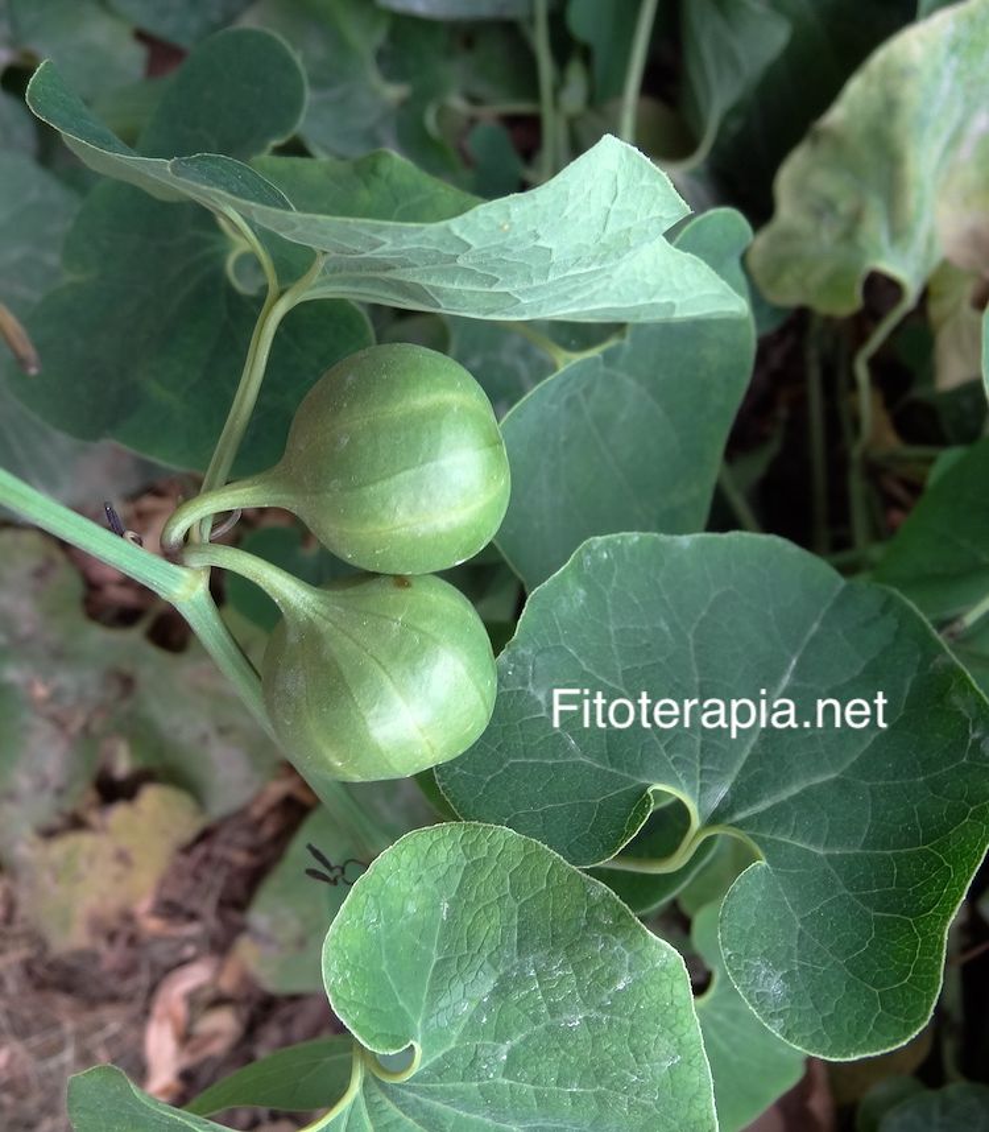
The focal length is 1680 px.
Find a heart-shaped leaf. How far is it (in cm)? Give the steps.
Location: (460, 252)
Edges: (33, 110), (740, 300)
Size in pixels = √((740 - 33)² + (300 - 110)²) = 732 px
Real size ≈ 7.9 cm
Depth = focal length · real size / size in pixels = 1680 · 7.9 / 732 = 18.1 cm
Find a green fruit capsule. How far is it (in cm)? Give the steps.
Location: (385, 465)
Edges: (169, 523), (501, 441)
Size in pixels = √((501 - 169)² + (523 - 441)²) = 342 px
Real size ≈ 3.8 cm
Depth = focal length · real size / size in pixels = 1680 · 3.8 / 342 = 18.7 cm
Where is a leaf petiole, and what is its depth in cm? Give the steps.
Location: (253, 363)
Edges: (201, 540), (317, 255)
Size in pixels = √((317 - 201)² + (540 - 255)²) = 308 px
Real size ≈ 3.6 cm
Depth = focal length · real size / size in pixels = 1680 · 3.6 / 308 = 19.6 cm
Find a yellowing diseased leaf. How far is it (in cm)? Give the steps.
Location: (104, 866)
Edges: (32, 918), (191, 798)
Size in pixels = √((191 - 32)² + (918 - 798)²) = 199 px
Real size ≈ 3.9 cm
Depth = focal length · real size / size in pixels = 1680 · 3.9 / 199 = 32.9 cm
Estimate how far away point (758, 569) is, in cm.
22.8
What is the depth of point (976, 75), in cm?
26.4
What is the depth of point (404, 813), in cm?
29.7
